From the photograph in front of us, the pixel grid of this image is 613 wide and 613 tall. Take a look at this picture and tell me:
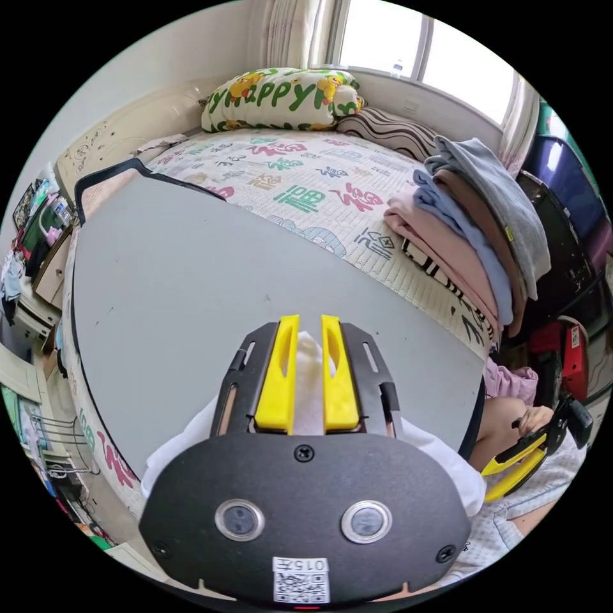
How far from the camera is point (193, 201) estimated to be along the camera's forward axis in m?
0.365

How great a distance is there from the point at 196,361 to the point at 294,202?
38.3cm

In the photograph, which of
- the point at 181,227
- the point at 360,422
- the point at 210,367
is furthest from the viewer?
the point at 181,227

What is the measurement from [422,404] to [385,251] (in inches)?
10.93

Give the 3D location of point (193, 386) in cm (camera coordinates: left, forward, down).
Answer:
(14.9, 19.3, 9.6)

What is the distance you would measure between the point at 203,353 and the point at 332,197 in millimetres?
437

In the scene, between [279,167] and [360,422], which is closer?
[360,422]

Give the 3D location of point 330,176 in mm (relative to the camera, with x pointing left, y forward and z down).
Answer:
(-69, 448, -410)

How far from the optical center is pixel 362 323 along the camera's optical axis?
0.805 ft

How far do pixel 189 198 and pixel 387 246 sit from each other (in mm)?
530

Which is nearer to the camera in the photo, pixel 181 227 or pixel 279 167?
pixel 181 227

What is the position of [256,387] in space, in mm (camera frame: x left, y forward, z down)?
(22, 72, 32)

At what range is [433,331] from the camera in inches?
9.75

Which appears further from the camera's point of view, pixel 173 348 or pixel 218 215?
pixel 218 215

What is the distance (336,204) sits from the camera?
38.2 centimetres

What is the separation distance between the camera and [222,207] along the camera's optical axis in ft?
1.136

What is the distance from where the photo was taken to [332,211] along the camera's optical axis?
1.208 feet

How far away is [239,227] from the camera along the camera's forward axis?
12.44 inches

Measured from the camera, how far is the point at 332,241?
323mm

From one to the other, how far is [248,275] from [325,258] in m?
0.130

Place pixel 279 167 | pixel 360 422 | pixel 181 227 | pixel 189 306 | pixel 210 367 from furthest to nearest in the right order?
pixel 279 167, pixel 181 227, pixel 189 306, pixel 210 367, pixel 360 422

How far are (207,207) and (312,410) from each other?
467mm

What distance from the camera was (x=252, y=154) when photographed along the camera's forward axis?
52.5 centimetres
